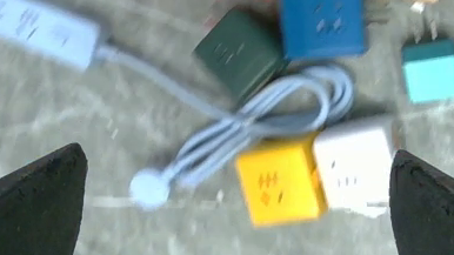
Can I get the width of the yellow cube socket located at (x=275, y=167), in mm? 62 millimeters
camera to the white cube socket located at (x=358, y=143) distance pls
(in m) 0.378 meters
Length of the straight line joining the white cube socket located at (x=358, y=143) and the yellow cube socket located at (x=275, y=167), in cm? 6.6 centimeters
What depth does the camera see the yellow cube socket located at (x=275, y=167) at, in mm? 394 millimeters
